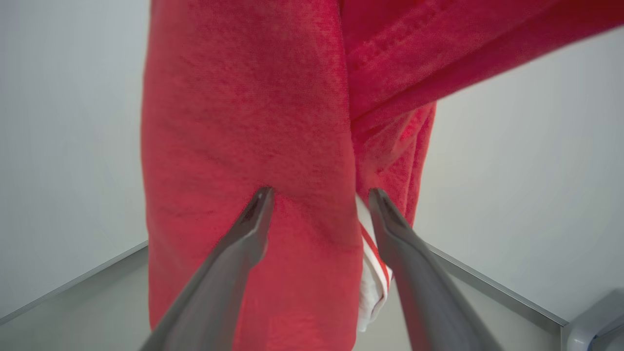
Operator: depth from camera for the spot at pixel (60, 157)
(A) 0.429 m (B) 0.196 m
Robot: (A) 0.429 m
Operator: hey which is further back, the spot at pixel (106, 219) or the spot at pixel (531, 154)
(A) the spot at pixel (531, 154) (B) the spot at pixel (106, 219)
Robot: (B) the spot at pixel (106, 219)
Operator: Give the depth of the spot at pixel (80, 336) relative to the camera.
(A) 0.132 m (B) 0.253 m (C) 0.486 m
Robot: (C) 0.486 m
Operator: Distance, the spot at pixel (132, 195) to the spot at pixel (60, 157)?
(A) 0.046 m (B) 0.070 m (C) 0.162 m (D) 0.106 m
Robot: (C) 0.162 m
